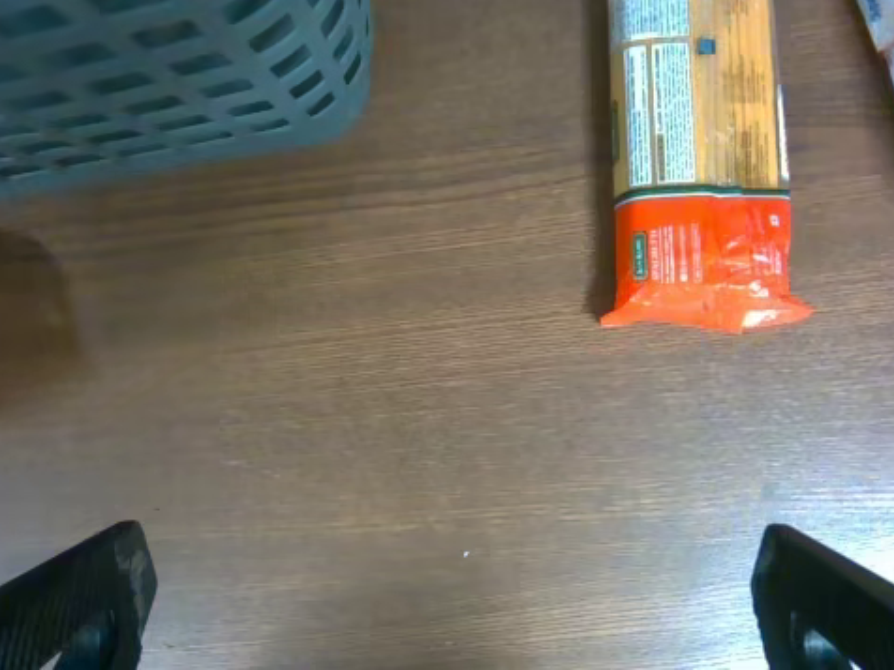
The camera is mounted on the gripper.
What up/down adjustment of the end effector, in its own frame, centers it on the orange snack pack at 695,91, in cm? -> up by 5.4
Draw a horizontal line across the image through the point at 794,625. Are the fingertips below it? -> no
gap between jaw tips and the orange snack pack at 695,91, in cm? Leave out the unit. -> 29.2
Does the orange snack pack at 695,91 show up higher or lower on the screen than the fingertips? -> higher
